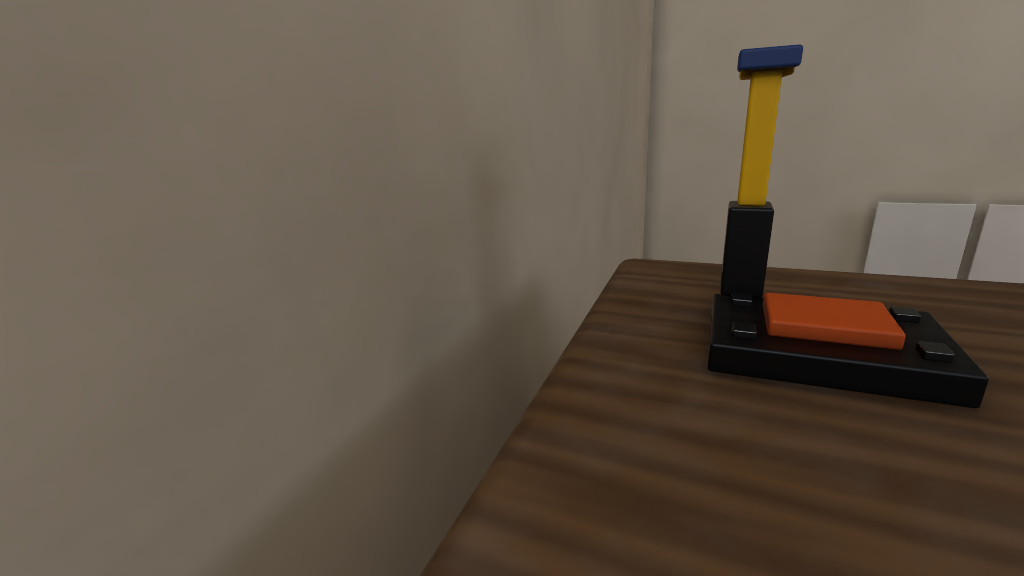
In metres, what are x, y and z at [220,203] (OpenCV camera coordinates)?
(-0.119, -0.034, 0.200)

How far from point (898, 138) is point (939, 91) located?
0.362 ft

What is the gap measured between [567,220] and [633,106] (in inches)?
20.93

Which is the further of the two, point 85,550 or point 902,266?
point 902,266

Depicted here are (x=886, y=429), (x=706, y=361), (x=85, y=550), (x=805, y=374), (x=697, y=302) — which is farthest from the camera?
(x=697, y=302)

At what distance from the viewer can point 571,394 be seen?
26.1 centimetres

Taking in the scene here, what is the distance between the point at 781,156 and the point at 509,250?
1.023 metres

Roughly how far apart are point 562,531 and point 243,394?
0.489 feet

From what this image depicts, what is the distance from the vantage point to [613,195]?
0.948 m

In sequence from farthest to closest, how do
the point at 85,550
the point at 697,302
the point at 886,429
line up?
1. the point at 697,302
2. the point at 886,429
3. the point at 85,550

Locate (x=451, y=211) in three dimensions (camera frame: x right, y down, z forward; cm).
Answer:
(-4.6, -5.8, 37.5)

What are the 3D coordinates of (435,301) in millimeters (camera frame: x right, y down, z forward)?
(-57, 10, 364)

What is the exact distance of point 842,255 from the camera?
123.2cm

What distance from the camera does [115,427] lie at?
171mm

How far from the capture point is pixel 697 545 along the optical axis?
16.9 cm

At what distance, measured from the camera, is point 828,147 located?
1166mm

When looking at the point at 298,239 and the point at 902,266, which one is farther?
the point at 902,266

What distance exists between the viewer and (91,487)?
0.544ft

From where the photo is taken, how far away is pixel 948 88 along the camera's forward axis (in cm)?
105.0

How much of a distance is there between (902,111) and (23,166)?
1.432 meters

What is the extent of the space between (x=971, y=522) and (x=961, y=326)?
0.195 m

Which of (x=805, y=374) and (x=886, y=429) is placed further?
(x=805, y=374)

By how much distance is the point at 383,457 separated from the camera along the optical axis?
32.1 centimetres
